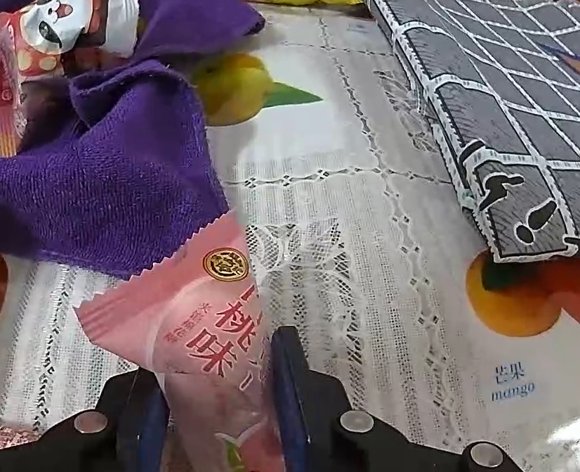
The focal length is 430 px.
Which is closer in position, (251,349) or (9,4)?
(251,349)

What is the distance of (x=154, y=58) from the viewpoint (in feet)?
0.541

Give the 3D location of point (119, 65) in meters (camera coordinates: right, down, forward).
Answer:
(-0.066, -0.068, 0.152)

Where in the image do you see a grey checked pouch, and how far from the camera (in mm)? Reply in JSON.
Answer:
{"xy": [531, 90], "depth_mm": 205}

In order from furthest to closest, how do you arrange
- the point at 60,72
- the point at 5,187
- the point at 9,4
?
the point at 9,4, the point at 60,72, the point at 5,187

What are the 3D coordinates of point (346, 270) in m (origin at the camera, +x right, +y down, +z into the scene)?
(0.019, 0.012, 0.145)

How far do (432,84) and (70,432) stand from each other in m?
0.179

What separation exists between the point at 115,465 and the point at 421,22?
220mm

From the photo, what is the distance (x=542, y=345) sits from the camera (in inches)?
5.11

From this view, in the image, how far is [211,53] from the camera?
8.03 inches

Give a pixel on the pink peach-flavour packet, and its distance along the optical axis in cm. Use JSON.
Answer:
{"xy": [208, 343], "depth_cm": 9.1}

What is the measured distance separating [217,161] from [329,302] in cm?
7.8

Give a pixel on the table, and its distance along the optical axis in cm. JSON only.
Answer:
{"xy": [461, 315], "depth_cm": 13.6}

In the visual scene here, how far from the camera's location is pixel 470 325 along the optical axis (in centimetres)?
13.3

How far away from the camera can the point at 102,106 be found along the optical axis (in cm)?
14.7

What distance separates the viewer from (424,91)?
0.179m

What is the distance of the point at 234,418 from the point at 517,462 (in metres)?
0.088

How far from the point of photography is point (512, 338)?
13.1cm

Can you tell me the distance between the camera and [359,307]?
13.6 centimetres

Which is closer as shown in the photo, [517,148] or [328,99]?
[517,148]

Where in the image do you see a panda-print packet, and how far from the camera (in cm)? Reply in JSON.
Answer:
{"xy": [75, 20], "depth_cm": 13.0}
